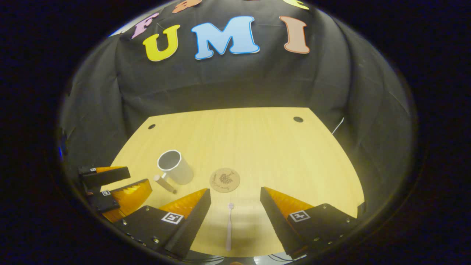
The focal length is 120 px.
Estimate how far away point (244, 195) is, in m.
0.290
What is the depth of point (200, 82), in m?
0.607
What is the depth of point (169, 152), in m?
0.303
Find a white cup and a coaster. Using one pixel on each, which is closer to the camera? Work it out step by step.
White cup: at (177, 172), depth ≈ 28.0 cm
Coaster: at (225, 179), depth ≈ 33.8 cm
Comparison: 28.0 < 33.8
Answer: white cup
